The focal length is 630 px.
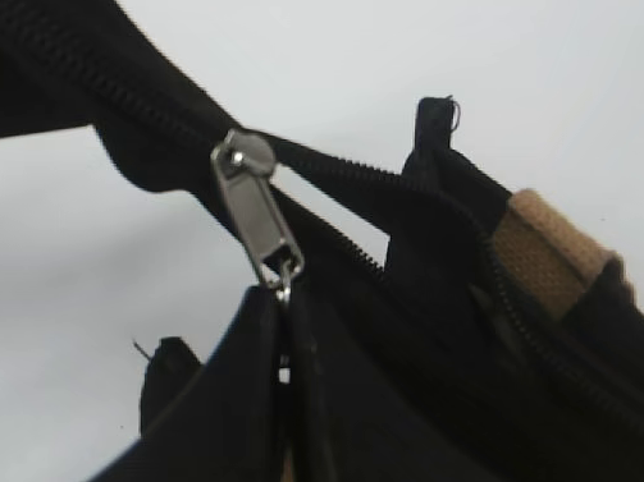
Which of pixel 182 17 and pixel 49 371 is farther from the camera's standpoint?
pixel 182 17

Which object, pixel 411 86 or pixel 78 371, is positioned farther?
pixel 411 86

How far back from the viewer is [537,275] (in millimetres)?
158

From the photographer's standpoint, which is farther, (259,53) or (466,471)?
(259,53)

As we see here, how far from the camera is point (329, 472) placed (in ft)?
0.218

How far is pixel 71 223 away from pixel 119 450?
0.135 m

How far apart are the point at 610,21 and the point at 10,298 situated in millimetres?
415

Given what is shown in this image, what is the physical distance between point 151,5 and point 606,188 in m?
0.336

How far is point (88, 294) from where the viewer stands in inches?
13.17

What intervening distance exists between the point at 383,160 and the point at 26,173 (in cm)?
21.9

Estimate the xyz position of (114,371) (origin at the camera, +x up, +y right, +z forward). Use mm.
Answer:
(-65, -103, 313)

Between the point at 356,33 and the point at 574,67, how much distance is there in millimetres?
143

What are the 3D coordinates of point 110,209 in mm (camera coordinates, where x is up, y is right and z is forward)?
(19, -123, 362)

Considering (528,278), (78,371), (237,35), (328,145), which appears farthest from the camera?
(237,35)

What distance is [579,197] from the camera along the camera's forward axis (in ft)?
1.172

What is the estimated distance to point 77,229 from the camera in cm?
35.6

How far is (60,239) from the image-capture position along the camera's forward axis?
35.3 cm

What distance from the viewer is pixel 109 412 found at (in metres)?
0.303

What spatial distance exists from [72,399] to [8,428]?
0.104 feet

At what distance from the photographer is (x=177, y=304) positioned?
1.079 feet

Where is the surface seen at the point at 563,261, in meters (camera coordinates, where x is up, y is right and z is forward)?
(-0.005, 0.057, 0.152)

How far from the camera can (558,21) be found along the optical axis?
43.1cm

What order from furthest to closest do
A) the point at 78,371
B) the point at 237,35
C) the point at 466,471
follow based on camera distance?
the point at 237,35 → the point at 78,371 → the point at 466,471
